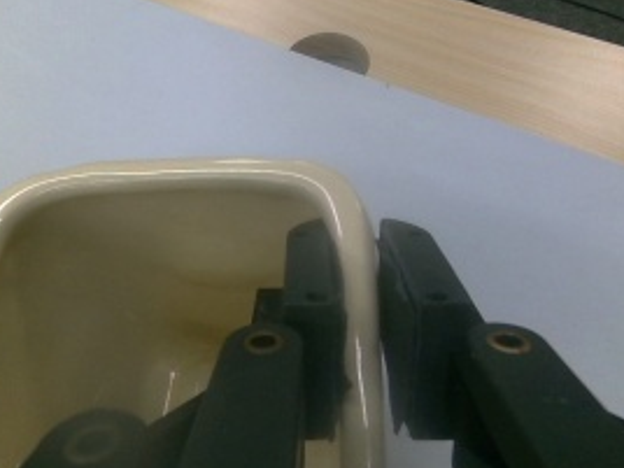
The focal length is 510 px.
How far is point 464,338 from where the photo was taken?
0.244ft

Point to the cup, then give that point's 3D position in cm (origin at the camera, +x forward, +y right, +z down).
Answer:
[119,336], at (17.5, -6.7, 3.6)

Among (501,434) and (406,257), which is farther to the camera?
(406,257)

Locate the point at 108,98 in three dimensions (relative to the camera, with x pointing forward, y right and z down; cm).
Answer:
(26.0, -10.6, -7.0)

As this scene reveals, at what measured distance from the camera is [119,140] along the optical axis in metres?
0.246

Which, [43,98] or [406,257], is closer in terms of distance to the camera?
[406,257]

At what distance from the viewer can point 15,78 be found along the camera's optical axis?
0.891 feet

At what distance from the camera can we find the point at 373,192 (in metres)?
0.225

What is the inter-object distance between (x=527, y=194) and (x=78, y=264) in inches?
7.07

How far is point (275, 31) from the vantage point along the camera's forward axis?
1.012 feet

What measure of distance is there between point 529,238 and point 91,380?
17.4cm

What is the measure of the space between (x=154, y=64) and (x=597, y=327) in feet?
0.799

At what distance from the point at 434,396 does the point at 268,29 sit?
11.03 inches

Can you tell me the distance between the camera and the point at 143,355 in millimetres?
183

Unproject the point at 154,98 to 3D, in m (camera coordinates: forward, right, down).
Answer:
(0.258, -0.081, -0.069)

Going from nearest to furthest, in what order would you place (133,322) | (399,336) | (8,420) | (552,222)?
(399,336) → (8,420) → (133,322) → (552,222)

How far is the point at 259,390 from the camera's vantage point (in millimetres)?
63

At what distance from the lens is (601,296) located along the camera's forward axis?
0.195 metres
